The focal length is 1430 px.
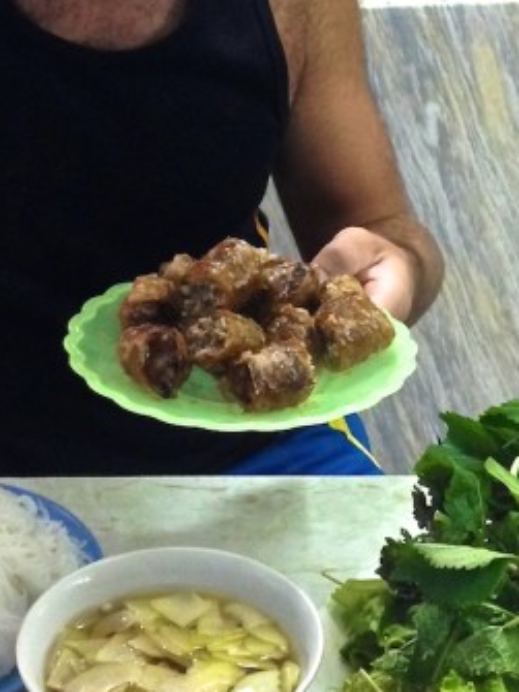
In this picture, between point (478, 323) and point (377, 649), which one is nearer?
point (377, 649)

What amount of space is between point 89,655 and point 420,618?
0.95ft

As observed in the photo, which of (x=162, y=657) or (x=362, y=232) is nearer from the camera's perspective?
(x=162, y=657)

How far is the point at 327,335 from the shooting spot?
153 cm

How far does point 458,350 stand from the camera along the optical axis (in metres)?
2.98

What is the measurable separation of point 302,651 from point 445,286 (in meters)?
1.73

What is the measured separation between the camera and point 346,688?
127cm

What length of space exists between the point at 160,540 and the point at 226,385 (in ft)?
0.70

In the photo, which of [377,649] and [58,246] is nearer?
[377,649]

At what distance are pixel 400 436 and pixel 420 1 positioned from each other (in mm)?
937

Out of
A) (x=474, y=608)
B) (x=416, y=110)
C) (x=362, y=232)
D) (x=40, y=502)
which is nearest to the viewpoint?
(x=474, y=608)

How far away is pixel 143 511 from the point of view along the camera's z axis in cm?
163

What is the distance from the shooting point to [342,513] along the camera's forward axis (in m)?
1.63

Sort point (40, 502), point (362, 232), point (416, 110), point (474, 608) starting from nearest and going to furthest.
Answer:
point (474, 608) < point (40, 502) < point (362, 232) < point (416, 110)

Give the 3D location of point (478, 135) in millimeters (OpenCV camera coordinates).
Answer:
(427, -412, 2781)

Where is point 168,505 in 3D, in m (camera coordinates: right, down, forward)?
(-0.10, 0.18, 1.64)

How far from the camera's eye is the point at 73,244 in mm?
1992

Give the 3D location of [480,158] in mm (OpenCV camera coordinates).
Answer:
(433, -369, 2799)

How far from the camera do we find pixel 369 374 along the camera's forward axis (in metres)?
1.48

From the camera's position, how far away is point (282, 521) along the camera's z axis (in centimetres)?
161

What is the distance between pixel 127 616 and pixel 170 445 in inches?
31.1

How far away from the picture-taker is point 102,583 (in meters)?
1.34

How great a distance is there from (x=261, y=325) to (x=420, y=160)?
1.28 m
